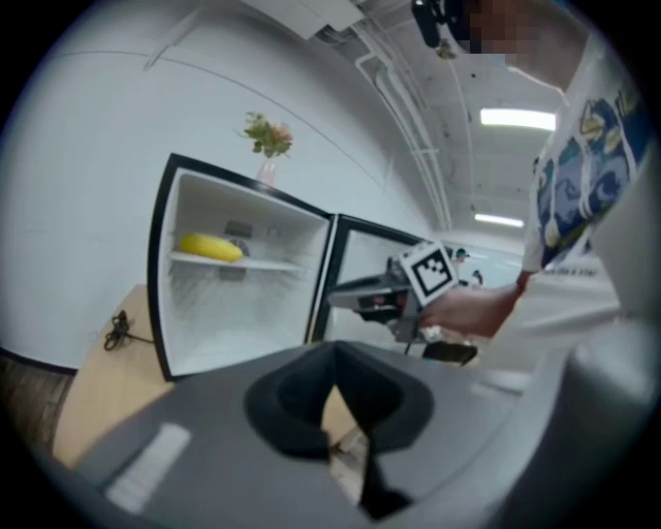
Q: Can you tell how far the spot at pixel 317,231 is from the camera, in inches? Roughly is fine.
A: approx. 18 inches
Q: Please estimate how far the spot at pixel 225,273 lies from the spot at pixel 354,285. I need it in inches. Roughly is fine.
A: approx. 17 inches
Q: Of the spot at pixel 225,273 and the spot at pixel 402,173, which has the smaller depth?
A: the spot at pixel 225,273
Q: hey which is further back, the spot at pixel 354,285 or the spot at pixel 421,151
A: the spot at pixel 421,151
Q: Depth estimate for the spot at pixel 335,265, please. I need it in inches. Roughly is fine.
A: approx. 16 inches
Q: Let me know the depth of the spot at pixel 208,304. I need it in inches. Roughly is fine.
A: approx. 16 inches
